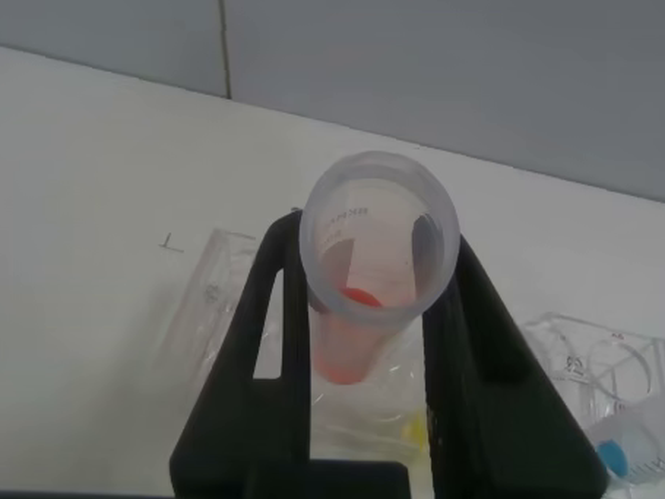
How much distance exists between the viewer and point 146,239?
0.317 meters

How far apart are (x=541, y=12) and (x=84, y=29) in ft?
1.131

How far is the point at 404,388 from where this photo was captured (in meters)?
0.272

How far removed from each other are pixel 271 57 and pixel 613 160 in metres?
0.280

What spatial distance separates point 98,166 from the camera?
1.142ft

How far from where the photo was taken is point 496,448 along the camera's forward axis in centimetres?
6.9

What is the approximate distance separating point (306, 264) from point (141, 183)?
28.7 cm

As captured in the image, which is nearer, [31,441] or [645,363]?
[31,441]

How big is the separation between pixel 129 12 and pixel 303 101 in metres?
0.150

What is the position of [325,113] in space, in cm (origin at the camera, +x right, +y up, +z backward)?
(-0.6, 11.3, -39.6)

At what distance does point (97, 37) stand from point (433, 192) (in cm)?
39.1

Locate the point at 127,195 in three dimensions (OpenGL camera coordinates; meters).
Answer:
(-0.146, 0.039, -0.336)

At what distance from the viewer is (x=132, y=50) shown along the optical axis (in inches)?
15.21

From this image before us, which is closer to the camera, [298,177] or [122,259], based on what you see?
[122,259]

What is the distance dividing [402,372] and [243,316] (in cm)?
20.0

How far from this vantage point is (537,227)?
1.195 feet

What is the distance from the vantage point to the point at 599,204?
0.386 meters

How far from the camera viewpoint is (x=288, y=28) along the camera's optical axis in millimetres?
346

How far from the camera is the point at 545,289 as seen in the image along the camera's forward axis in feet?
1.094

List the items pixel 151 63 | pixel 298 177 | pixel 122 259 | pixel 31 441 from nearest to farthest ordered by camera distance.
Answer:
pixel 31 441, pixel 122 259, pixel 298 177, pixel 151 63

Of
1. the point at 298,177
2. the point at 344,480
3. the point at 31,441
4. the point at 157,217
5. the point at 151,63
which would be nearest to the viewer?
the point at 344,480

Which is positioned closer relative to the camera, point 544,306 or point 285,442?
point 285,442

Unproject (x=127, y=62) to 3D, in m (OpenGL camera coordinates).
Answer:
(-0.173, 0.158, -0.395)
